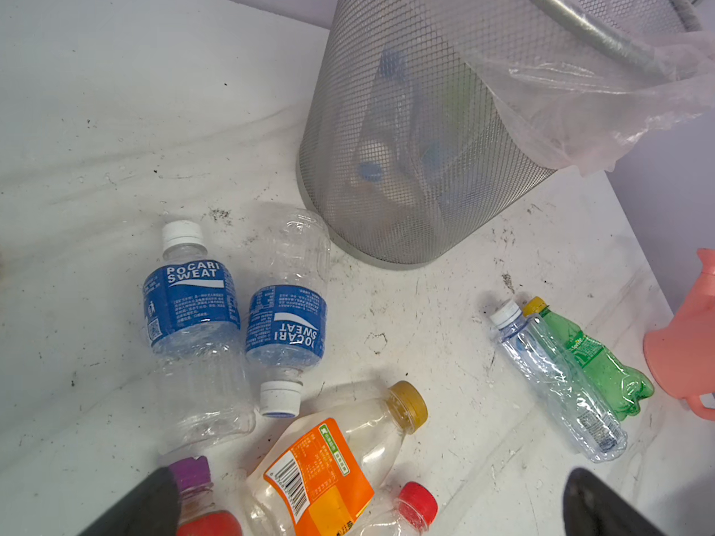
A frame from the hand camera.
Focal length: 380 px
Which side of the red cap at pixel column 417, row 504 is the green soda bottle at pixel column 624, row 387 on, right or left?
right
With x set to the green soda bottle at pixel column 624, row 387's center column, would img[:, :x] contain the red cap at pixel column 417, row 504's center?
yes
